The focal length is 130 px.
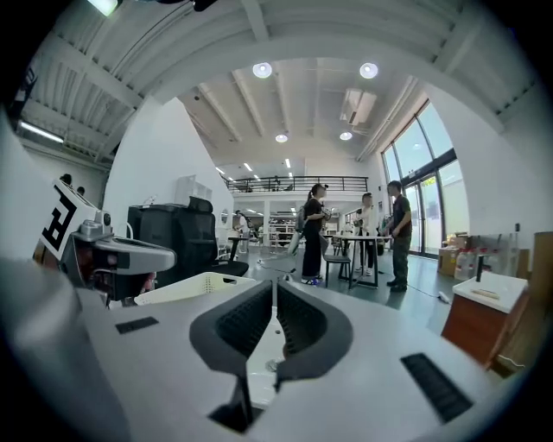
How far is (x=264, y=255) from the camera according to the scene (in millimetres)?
4038

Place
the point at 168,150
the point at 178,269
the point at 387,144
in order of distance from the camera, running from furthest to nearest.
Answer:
the point at 387,144
the point at 168,150
the point at 178,269

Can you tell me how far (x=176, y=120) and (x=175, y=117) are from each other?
62mm

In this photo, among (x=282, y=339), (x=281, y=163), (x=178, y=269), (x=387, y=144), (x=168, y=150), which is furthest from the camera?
(x=281, y=163)

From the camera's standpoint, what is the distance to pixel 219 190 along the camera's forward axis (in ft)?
12.90

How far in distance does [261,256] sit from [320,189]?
2750mm

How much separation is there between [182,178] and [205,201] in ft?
5.60

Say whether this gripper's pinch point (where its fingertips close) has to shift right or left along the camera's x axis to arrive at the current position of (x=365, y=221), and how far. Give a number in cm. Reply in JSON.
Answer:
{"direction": "right", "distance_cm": 165.4}

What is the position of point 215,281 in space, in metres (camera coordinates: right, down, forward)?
(-0.280, 0.289, 0.525)

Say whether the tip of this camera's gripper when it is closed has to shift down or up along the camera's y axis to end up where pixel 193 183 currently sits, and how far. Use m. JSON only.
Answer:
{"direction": "up", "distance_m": 0.778}

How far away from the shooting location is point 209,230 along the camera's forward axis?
4.670 feet

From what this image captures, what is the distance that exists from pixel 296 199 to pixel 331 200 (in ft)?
5.37

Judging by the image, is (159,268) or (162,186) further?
(162,186)

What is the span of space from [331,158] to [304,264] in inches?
238.32

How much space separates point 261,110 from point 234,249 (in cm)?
637.3

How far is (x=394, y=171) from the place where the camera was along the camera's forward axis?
3870mm

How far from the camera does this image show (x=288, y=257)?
3.88 m

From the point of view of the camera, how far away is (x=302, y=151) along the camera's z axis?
6347 mm

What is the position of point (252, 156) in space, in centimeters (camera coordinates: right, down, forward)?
(-136.5, -347.1, 681.0)

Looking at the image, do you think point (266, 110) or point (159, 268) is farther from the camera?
point (266, 110)

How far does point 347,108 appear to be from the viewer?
10.989 ft

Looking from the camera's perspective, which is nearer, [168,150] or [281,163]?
[168,150]

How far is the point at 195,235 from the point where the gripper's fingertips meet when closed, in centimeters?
140.4

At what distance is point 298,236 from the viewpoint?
2011 mm

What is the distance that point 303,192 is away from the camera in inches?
237.98

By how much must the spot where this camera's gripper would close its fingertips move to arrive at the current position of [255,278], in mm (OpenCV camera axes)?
(-367, 976, 1991)

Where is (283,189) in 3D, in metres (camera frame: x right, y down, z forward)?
(0.360, -1.567, 6.873)
